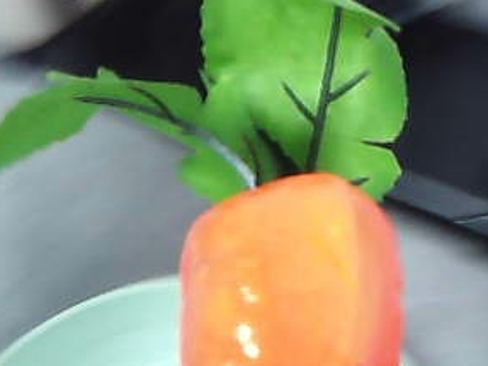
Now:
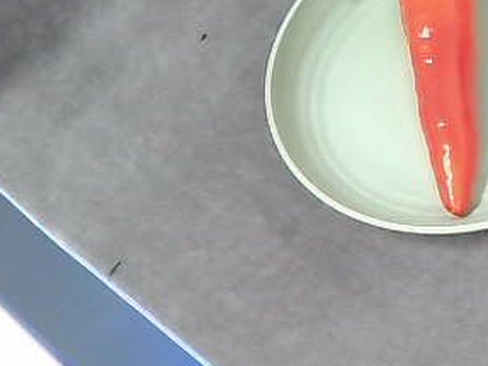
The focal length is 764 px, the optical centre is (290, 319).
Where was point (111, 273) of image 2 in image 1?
out of view
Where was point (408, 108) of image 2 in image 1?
out of view
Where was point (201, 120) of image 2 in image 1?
out of view
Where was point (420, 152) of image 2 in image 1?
out of view
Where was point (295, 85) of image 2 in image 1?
out of view
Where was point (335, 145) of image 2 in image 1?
out of view
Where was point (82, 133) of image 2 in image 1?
out of view
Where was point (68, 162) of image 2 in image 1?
out of view
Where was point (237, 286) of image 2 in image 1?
out of view
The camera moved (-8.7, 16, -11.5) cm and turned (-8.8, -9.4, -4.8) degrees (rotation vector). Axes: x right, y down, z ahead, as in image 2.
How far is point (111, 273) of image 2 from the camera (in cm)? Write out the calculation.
In image 1: out of view, so can't triangulate
Depth by eye ≈ 42.9 cm
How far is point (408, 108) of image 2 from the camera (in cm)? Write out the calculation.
In image 1: out of view, so can't triangulate
Depth by eye ≈ 40.9 cm
